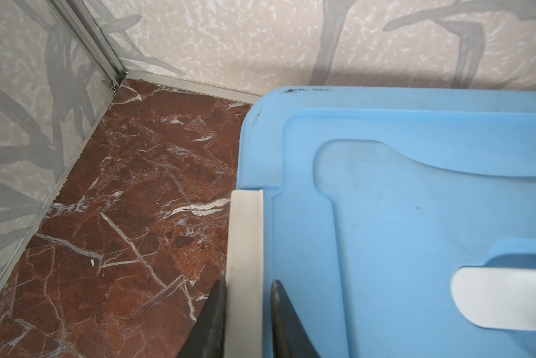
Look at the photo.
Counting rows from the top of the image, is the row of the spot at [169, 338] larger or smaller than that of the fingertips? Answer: larger
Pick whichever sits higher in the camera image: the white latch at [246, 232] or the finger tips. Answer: the white latch at [246, 232]
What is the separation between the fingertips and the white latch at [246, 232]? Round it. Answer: about 0.03 meters
